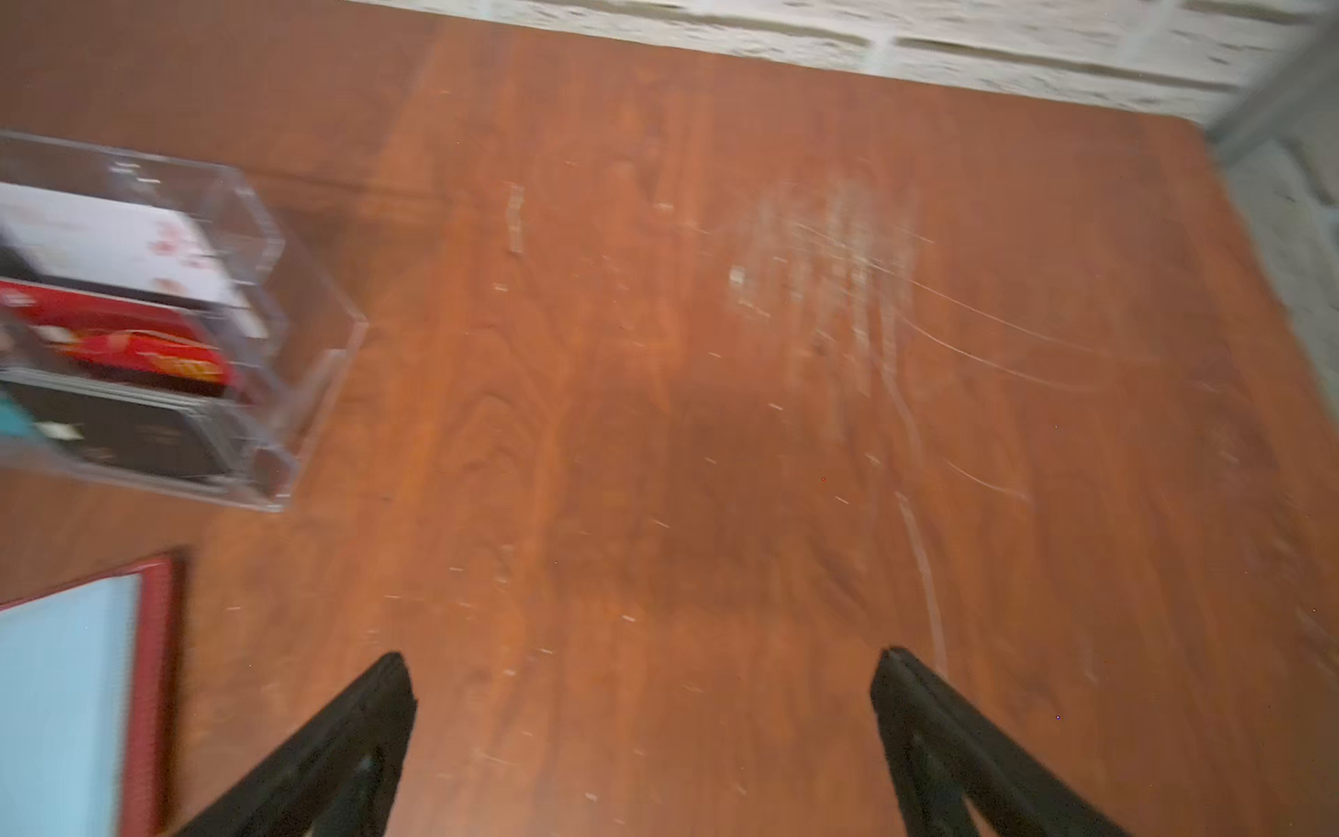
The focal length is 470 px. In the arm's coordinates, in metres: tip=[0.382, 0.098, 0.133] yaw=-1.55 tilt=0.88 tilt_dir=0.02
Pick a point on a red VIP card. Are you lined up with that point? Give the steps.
Red VIP card: at (109, 333)
Spot straight below the gripper: (634, 651)
Gap right in the picture: about -0.216 m
Gap up in the picture: about 0.113 m
Picture right, in the arm's axes = (cos(yaw), sin(yaw)) = (cos(-1.55), sin(-1.55)) = (0.021, -1.000)
Picture up, in the arm's axes = (-sin(yaw), cos(yaw)) = (1.000, 0.021)
Move = gap right * picture right + gap up * picture up = -0.216 * (0.021, -1.000) + 0.113 * (1.000, 0.021) = (0.108, 0.218) m
New position = tip + move = (0.382, 0.098) + (0.108, 0.218) = (0.490, 0.316) m
Length of the move = sqrt(0.108^2 + 0.218^2) = 0.243 m
Lined up (within 0.02 m)? 0.243 >= 0.02, so no
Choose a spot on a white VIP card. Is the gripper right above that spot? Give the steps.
White VIP card: at (86, 239)
Spot straight below the gripper: (634, 651)
Gap right in the picture: about -0.208 m
Gap up in the picture: about 0.135 m
Picture right, in the arm's axes = (cos(yaw), sin(yaw)) = (cos(-1.55), sin(-1.55)) = (0.021, -1.000)
Picture up, in the arm's axes = (-sin(yaw), cos(yaw)) = (1.000, 0.021)
Move = gap right * picture right + gap up * picture up = -0.208 * (0.021, -1.000) + 0.135 * (1.000, 0.021) = (0.131, 0.211) m
New position = tip + move = (0.382, 0.098) + (0.131, 0.211) = (0.513, 0.309) m
Length of the move = sqrt(0.131^2 + 0.211^2) = 0.248 m
Lined up (within 0.02 m)? 0.248 >= 0.02, so no
